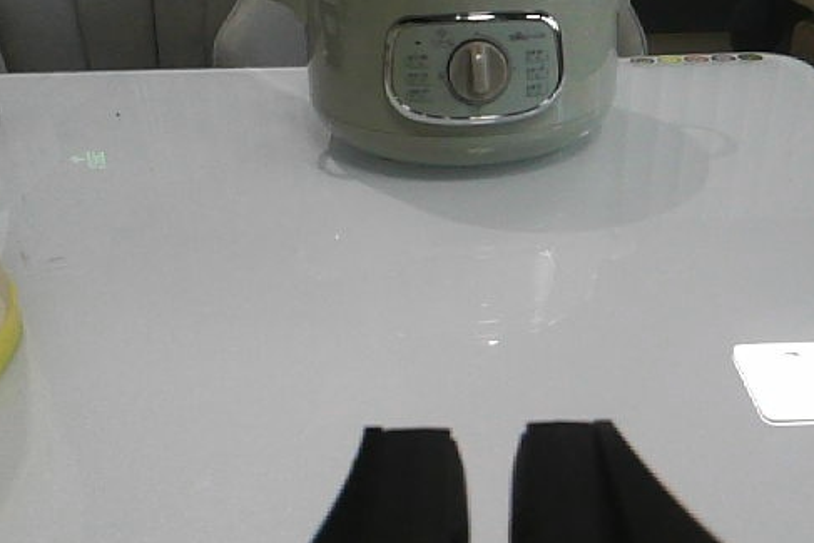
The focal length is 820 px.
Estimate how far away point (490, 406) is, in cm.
38.0
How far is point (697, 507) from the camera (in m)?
0.33
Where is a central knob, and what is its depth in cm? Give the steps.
Location: (478, 76)
Edge pixels: (478, 40), (478, 102)
Size in pixels = 102 - 40 = 62 px
Actual size ≈ 4.0 cm
Distance from the camera = focal length · actual size / size in pixels = 820 · 4.0 / 62 = 52.9 cm
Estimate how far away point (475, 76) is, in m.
0.54
